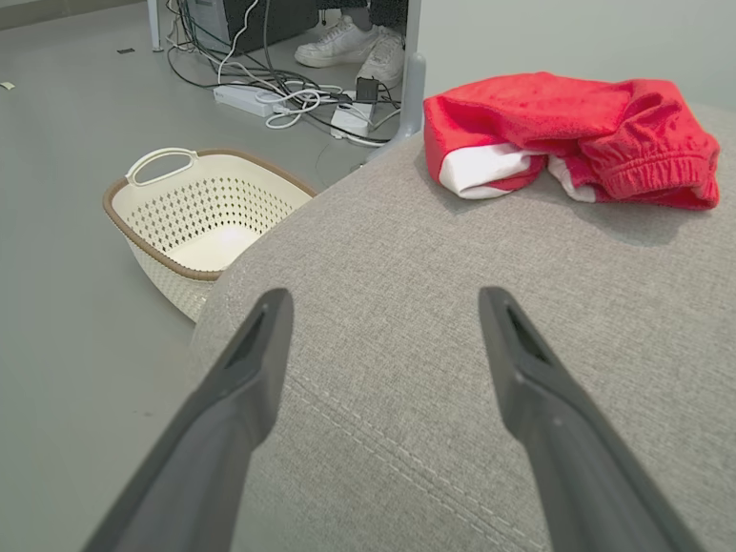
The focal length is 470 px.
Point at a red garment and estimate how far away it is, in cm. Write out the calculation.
Location: (620, 140)
Edge pixels: (425, 131), (718, 146)
Size in pixels = √((718 − 425)² + (146 − 131)²) = 293 px
Real size ≈ 16.1 cm
Depth = focal length × real size / size in pixels = 470 × 16.1 / 293 = 25.8 cm
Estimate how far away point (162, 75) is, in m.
1.407
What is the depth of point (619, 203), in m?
0.284
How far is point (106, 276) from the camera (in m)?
0.748
